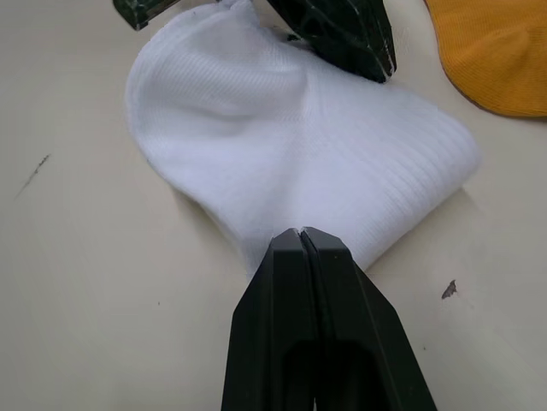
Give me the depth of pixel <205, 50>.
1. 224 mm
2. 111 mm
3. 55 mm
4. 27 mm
2.
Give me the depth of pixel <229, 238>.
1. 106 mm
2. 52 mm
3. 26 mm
1.
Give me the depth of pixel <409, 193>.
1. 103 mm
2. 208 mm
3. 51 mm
1.
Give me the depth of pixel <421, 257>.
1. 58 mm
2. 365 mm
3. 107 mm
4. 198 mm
3.
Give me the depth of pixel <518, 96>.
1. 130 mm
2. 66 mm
1.
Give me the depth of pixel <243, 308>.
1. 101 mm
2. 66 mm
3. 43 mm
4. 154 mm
2.
